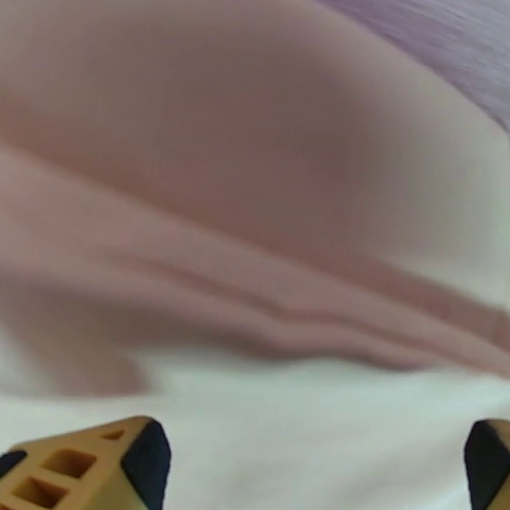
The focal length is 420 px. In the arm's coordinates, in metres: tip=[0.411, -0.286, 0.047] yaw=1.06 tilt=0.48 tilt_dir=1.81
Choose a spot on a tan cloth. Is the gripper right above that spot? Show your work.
Tan cloth: at (306, 225)
Going straight down, the gripper lands at: (277, 375)
Error right in the image ≈ 0.010 m
Error up in the image ≈ 0.046 m
Image right, in the arm's axes = (cos(yaw), sin(yaw)) = (cos(1.06), sin(1.06)) = (0.489, 0.872)
Image up, in the arm's axes = (-sin(yaw), cos(yaw)) = (-0.872, 0.489)
Move = error right · image right + error up · image up = 0.010 · (0.489, 0.872) + 0.046 · (-0.872, 0.489) = (-0.035, 0.031) m
New position = tip + move = (0.411, -0.286) + (-0.035, 0.031) = (0.376, -0.255) m
Distance to move = √((-0.035)² + 0.031²) = 0.047 m
Lined up (within 0.02 m)? 0.047 ≥ 0.02, so no
